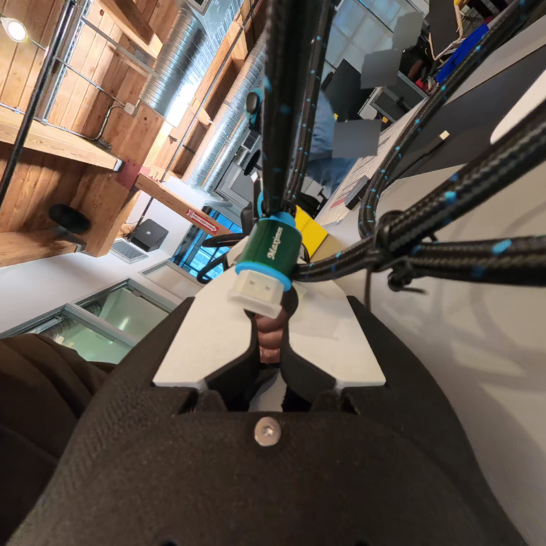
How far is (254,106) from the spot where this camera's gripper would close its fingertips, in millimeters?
1304

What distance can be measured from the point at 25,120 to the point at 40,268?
163.6 centimetres

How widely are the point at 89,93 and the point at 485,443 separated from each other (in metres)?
3.609

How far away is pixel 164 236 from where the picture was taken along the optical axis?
4.464 m

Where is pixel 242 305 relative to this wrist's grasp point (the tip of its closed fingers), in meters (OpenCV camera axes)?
(-0.010, 0.020, -0.063)

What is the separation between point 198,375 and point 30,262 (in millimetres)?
3521

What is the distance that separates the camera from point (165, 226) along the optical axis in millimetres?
4469

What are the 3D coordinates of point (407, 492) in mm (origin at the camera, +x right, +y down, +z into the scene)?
(24, 40, 41)

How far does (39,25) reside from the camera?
1.721 m

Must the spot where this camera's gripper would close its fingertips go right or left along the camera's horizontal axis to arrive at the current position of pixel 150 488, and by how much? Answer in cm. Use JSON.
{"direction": "left", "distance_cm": 2.2}

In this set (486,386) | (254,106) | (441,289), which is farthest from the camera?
(254,106)

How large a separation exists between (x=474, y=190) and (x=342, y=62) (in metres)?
6.369

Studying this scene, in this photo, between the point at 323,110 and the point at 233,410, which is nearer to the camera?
the point at 233,410

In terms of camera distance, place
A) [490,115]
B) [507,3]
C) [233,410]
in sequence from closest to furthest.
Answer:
[490,115] < [233,410] < [507,3]

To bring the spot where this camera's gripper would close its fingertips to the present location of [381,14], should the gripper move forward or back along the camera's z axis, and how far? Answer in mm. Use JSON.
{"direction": "forward", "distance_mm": 4624}

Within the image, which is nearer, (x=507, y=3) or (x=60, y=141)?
(x=60, y=141)

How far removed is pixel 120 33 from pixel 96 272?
2611 mm

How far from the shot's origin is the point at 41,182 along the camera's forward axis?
2.462 m

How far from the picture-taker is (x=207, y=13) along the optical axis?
1878 mm

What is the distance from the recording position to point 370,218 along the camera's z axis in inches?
4.03

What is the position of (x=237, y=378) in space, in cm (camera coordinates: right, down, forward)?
(-1.1, 3.3, 7.1)

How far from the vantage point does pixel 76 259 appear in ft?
9.658

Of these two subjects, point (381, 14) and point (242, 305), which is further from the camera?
point (381, 14)

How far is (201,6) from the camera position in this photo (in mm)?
1842

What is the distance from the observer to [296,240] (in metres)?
0.090

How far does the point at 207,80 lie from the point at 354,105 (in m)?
2.566

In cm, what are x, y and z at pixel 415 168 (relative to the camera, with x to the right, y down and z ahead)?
(18.8, -13.8, 30.2)
